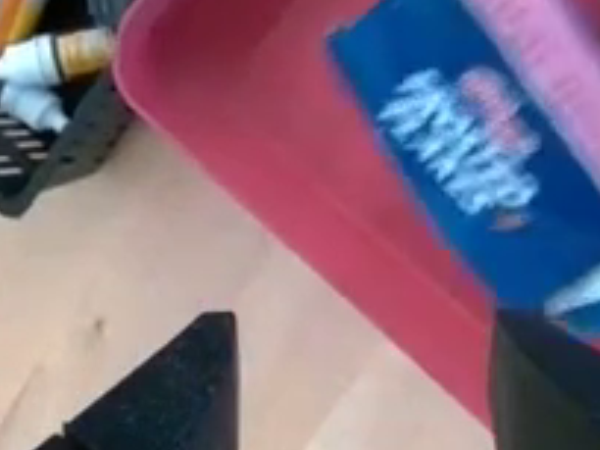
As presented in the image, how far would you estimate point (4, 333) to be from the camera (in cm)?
34.9

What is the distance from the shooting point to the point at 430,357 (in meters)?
0.242

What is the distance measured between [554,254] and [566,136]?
22 mm

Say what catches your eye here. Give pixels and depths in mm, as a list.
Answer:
- pinkish-red tray (292, 142): 314 mm

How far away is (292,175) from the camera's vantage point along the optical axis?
0.311 metres

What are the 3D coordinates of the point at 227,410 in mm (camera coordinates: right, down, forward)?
(-7, 17, 89)

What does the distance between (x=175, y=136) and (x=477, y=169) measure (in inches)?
3.94

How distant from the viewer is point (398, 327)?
0.244 meters

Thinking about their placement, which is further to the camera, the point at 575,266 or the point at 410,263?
the point at 410,263

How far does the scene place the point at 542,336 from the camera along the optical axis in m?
0.099

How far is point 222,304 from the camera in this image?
0.322 m

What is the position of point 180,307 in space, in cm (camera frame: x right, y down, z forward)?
(-4.1, 2.8, 32.7)

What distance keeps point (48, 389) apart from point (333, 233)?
12.4cm

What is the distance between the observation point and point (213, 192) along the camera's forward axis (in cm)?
32.6

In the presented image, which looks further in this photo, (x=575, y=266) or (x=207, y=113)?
(x=207, y=113)

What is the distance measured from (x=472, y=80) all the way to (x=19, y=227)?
0.722 ft

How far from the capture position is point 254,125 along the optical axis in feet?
1.038
